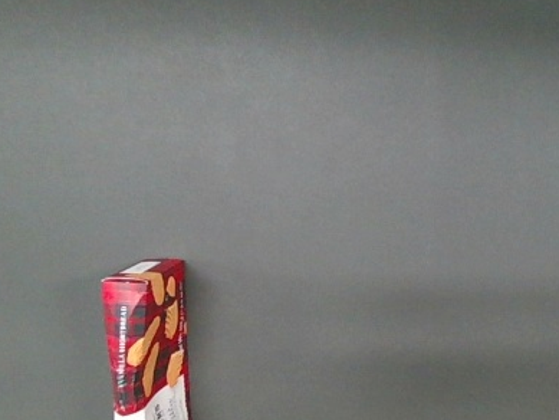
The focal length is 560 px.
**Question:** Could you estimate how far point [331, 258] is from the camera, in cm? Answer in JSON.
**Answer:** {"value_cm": 54}

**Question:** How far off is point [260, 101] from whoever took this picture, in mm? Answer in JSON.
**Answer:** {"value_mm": 538}

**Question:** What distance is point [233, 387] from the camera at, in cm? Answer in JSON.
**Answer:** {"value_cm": 56}

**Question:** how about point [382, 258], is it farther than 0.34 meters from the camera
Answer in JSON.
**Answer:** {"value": true}

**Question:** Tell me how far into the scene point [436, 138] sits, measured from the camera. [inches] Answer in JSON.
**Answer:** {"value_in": 21}

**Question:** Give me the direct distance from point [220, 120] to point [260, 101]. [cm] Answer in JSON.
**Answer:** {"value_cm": 4}

